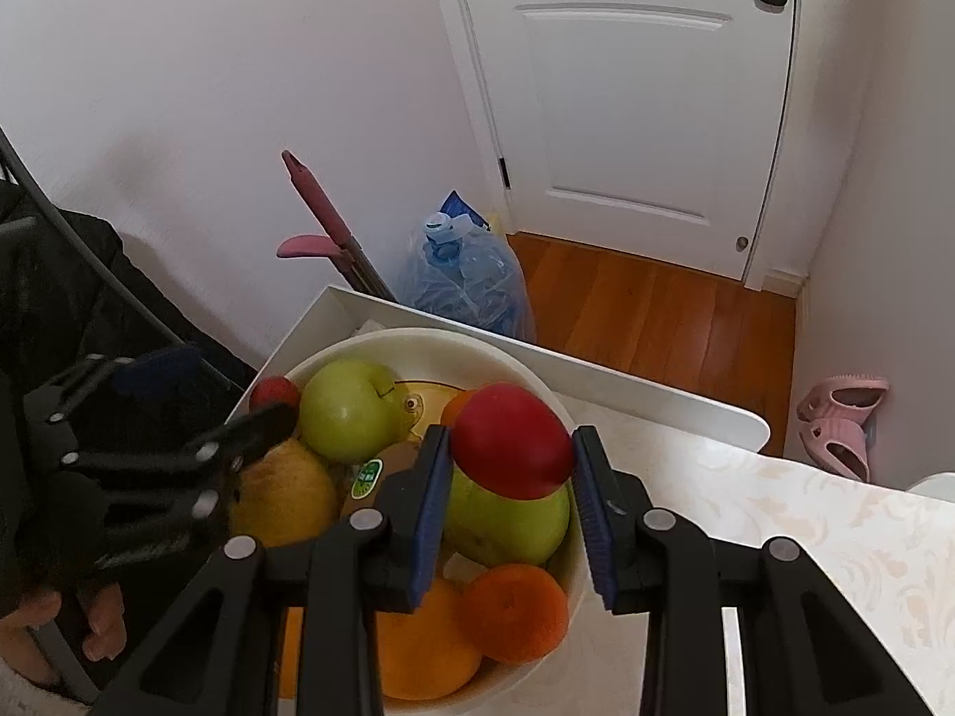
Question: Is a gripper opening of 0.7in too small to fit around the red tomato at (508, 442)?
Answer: yes

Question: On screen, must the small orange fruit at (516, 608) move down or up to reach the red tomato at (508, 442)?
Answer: up

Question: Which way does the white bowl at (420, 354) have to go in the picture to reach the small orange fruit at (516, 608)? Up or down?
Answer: down

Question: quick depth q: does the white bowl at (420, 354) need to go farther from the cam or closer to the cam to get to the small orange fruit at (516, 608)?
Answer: closer

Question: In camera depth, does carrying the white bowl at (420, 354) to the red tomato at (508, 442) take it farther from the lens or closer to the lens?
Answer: closer

